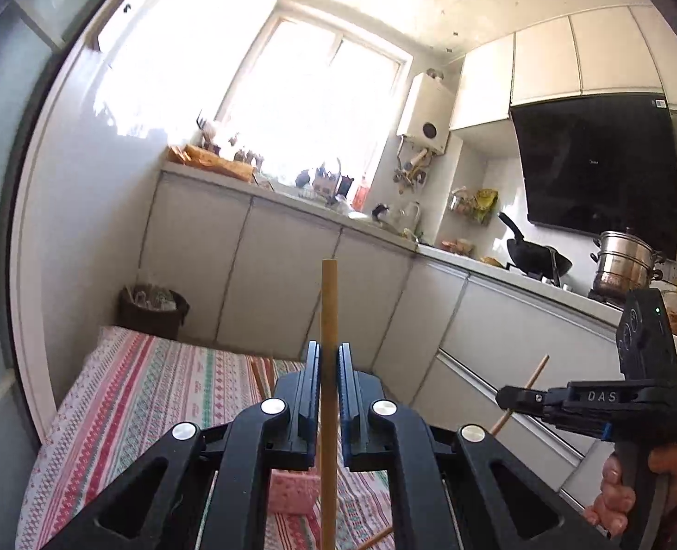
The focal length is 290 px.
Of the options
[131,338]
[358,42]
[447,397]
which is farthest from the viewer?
[358,42]

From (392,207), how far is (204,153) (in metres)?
1.173

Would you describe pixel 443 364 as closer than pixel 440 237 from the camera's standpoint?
Yes

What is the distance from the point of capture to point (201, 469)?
0.187ft

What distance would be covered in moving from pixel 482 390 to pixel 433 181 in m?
1.397

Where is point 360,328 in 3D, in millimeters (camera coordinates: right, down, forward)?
(104, 258, 1352)

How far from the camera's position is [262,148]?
1571mm

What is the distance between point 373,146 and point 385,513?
194.1 centimetres

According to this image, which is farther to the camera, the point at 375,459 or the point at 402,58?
the point at 402,58

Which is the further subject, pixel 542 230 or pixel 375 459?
pixel 542 230

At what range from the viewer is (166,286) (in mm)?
1003

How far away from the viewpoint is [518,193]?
1.394 m

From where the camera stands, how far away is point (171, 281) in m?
1.007

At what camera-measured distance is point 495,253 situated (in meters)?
1.500

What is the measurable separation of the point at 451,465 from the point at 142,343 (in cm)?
68.3

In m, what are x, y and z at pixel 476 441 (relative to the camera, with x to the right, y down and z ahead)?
(0.037, 0.043, 0.059)

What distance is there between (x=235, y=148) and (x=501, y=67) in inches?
64.09

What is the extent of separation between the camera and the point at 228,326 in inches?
44.59

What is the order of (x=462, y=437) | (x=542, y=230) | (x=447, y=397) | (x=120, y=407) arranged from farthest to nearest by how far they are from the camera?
(x=542, y=230), (x=447, y=397), (x=120, y=407), (x=462, y=437)

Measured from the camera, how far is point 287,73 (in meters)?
1.536

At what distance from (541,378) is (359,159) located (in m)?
1.656

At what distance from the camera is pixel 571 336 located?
1.882 ft

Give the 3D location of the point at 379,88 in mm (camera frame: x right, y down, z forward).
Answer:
(307, -1358, 1748)
